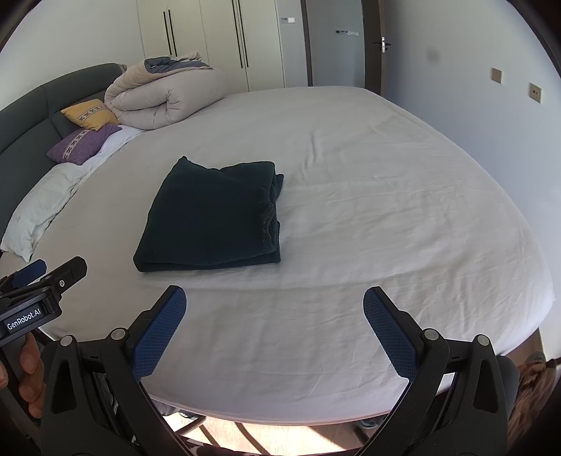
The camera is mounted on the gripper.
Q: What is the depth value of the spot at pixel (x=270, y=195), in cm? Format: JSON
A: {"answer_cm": 33.1}
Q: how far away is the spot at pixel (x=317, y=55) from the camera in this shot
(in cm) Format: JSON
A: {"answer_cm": 246.6}
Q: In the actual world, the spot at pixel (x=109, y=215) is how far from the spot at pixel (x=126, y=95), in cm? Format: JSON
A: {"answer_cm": 98.2}
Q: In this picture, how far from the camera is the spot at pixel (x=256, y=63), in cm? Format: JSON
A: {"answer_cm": 177.8}
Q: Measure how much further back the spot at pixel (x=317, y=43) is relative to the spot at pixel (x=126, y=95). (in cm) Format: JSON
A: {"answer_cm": 143.8}
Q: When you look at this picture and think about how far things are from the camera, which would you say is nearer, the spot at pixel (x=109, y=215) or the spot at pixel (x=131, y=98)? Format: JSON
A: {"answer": "spot at pixel (x=109, y=215)"}
